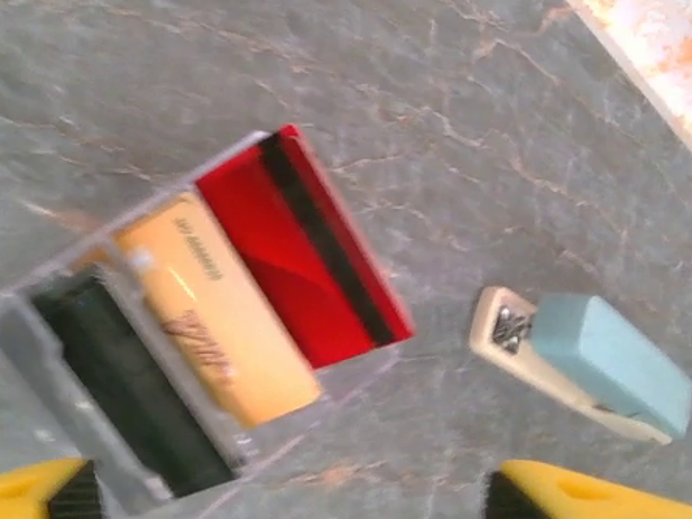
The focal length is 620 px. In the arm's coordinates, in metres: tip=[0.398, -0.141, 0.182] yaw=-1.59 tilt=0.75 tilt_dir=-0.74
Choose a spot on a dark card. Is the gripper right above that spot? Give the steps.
Dark card: pixel (122, 377)
Going straight down, the gripper lands at: (94, 396)
Gap right in the image ≈ 0.009 m
Gap up in the image ≈ 0.006 m
Image right, in the arm's axes = (cos(yaw), sin(yaw)) = (cos(-1.59), sin(-1.59)) = (-0.019, -1.000)
Image up, in the arm's axes = (-sin(yaw), cos(yaw)) = (1.000, -0.019)
Move = gap right · image right + gap up · image up = 0.009 · (-0.019, -1.000) + 0.006 · (1.000, -0.019) = (0.006, -0.009) m
New position = tip + move = (0.398, -0.141) + (0.006, -0.009) = (0.404, -0.150) m
Distance to move = √(0.006² + (-0.009)²) = 0.011 m
Lined up (within 0.02 m)? 0.011 < 0.02, so yes
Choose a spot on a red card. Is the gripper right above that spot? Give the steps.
Red card: pixel (301, 245)
Going straight down, the gripper lands at: (94, 396)
Gap right in the image ≈ 0.068 m
Gap up in the image ≈ 0.052 m
Image right, in the arm's axes = (cos(yaw), sin(yaw)) = (cos(-1.59), sin(-1.59)) = (-0.019, -1.000)
Image up, in the arm's axes = (-sin(yaw), cos(yaw)) = (1.000, -0.019)
Move = gap right · image right + gap up · image up = 0.068 · (-0.019, -1.000) + 0.052 · (1.000, -0.019) = (0.051, -0.069) m
New position = tip + move = (0.398, -0.141) + (0.051, -0.069) = (0.449, -0.210) m
Distance to move = √(0.051² + (-0.069)²) = 0.086 m
Lined up (within 0.02 m)? 0.086 ≥ 0.02, so no
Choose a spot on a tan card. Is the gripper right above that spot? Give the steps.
Tan card: pixel (212, 307)
Going straight down, the gripper lands at: (94, 396)
Gap right in the image ≈ 0.038 m
Gap up in the image ≈ 0.030 m
Image right, in the arm's axes = (cos(yaw), sin(yaw)) = (cos(-1.59), sin(-1.59)) = (-0.019, -1.000)
Image up, in the arm's axes = (-sin(yaw), cos(yaw)) = (1.000, -0.019)
Move = gap right · image right + gap up · image up = 0.038 · (-0.019, -1.000) + 0.030 · (1.000, -0.019) = (0.029, -0.039) m
New position = tip + move = (0.398, -0.141) + (0.029, -0.039) = (0.427, -0.180) m
Distance to move = √(0.029² + (-0.039)²) = 0.049 m
Lined up (within 0.02 m)? 0.049 ≥ 0.02, so no
